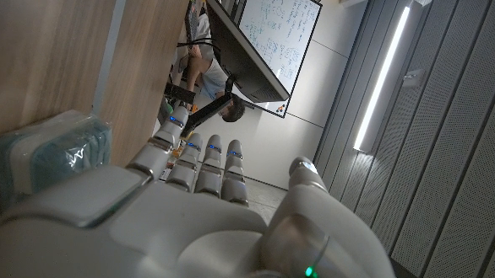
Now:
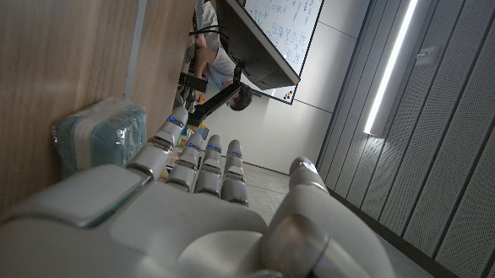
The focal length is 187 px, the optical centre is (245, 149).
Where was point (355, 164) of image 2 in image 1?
[345, 180]
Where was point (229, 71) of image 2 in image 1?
[222, 82]
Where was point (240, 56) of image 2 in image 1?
[232, 68]
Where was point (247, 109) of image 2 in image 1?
[239, 121]
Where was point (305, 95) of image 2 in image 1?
[297, 109]
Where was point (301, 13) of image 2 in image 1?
[295, 31]
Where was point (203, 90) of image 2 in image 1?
[191, 102]
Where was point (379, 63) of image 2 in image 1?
[369, 82]
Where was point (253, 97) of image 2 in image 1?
[246, 109]
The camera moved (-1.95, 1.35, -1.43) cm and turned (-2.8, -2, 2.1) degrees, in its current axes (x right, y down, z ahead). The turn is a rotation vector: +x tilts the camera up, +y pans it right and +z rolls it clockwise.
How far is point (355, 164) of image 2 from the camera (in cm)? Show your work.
Same point in image 1: (345, 180)
Lens distortion: small
Corrected for the turn = (345, 180) rotated by (2.8, 2, -2.1) degrees = (354, 167)
Shift in y = 167 − 164 = 3 px, too small to triangulate
Depth ≈ 180.1 cm
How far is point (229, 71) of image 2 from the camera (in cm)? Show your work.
Same point in image 1: (222, 82)
Lens distortion: small, but non-square pixels can throw off triangulation
Depth ≈ 147.3 cm
